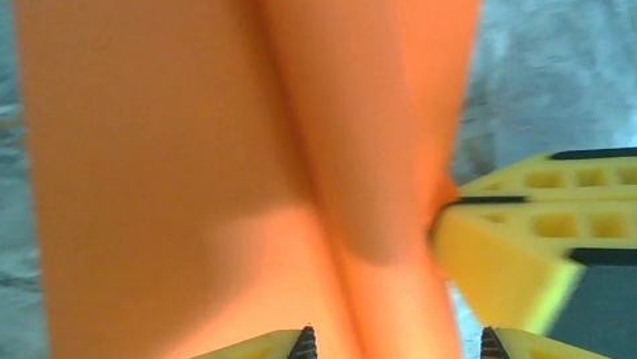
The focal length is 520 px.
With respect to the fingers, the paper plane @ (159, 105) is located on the left.
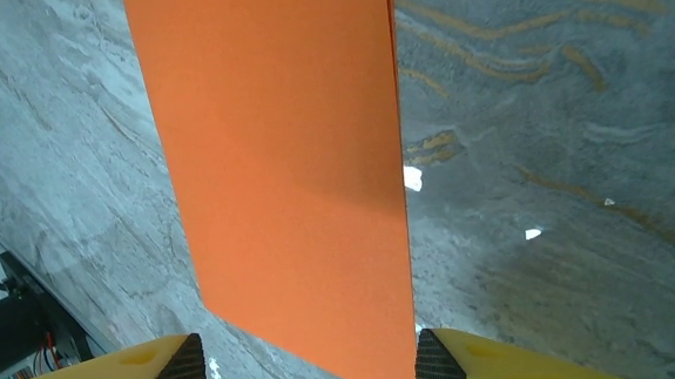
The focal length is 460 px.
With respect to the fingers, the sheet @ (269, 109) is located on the left.
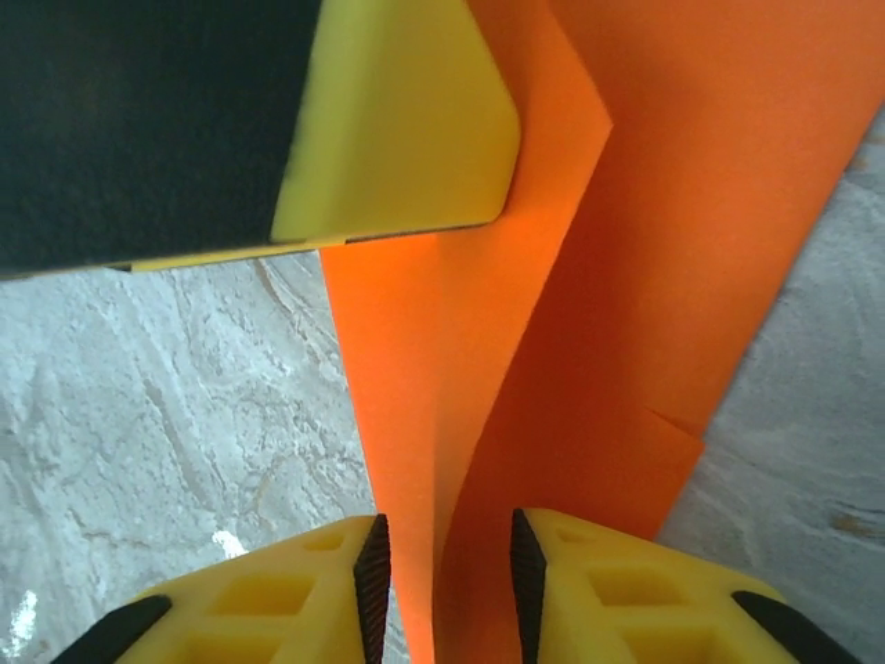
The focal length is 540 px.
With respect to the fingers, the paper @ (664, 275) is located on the right.
